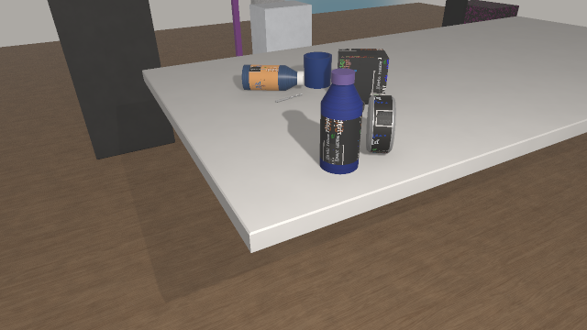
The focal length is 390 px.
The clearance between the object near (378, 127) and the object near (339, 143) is 1.4 centimeters.
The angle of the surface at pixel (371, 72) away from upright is 0 deg.
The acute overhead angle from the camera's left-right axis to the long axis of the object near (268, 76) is 6 deg.
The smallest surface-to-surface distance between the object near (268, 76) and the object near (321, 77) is 0.8 centimeters.
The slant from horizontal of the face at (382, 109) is 37 deg.
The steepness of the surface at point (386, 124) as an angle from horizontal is 66 deg.
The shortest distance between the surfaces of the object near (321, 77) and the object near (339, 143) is 29.9 centimeters.
